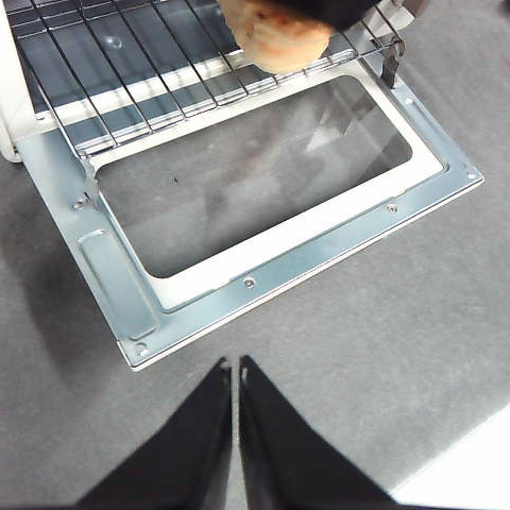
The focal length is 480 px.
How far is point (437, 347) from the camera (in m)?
0.349
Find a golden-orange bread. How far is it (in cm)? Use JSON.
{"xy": [282, 39], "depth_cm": 28.5}
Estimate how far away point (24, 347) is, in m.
0.296
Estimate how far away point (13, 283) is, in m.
0.310
